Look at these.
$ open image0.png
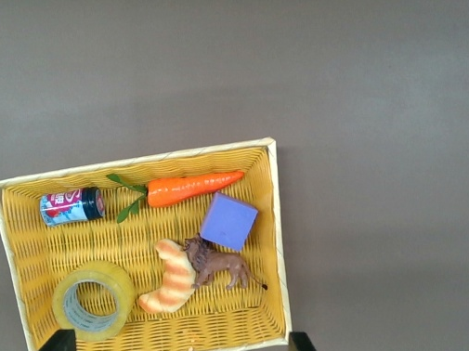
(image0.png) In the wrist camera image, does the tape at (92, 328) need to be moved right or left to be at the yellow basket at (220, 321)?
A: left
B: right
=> B
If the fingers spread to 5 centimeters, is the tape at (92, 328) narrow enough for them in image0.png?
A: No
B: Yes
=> A
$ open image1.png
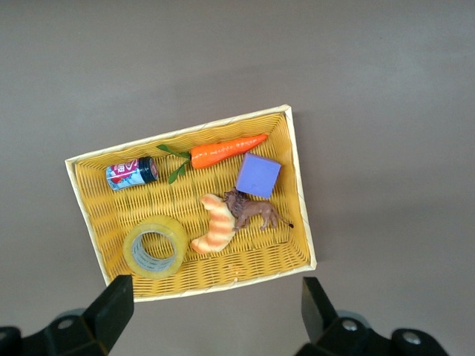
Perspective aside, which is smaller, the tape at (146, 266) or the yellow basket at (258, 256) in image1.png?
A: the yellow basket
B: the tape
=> B
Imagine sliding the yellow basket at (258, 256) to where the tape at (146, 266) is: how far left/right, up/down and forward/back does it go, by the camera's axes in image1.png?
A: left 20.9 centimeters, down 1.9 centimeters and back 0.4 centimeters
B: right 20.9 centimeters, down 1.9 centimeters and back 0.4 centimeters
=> A
